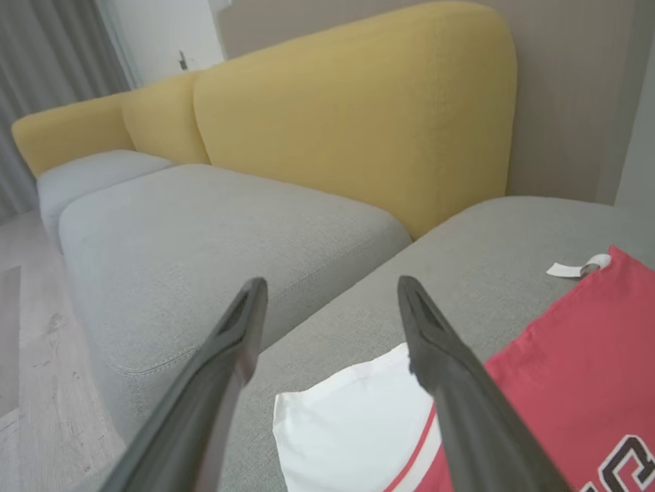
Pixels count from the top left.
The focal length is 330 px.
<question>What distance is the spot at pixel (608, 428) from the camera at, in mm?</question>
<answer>201</answer>
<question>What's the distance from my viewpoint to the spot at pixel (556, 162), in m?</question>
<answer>0.740</answer>
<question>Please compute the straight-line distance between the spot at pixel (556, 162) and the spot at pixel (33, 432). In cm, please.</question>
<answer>137.4</answer>
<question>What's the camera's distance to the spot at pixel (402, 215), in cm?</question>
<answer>70.8</answer>
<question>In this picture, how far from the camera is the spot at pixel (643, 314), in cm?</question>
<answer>27.2</answer>
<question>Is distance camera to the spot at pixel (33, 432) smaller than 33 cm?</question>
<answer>no</answer>
